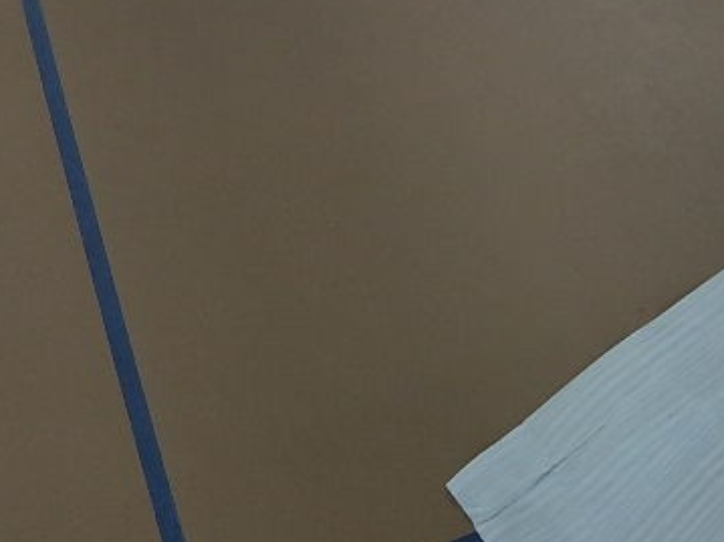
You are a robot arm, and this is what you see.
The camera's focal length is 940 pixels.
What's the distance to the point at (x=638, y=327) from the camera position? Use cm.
Depth: 48.1 cm.
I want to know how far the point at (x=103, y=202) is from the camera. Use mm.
Approximately 514 mm.
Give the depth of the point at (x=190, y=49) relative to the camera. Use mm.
Its depth is about 549 mm.
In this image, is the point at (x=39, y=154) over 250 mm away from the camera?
yes
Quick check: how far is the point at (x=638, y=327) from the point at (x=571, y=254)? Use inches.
Around 2.1 in, point to point.
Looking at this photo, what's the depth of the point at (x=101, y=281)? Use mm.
The depth is 497 mm.
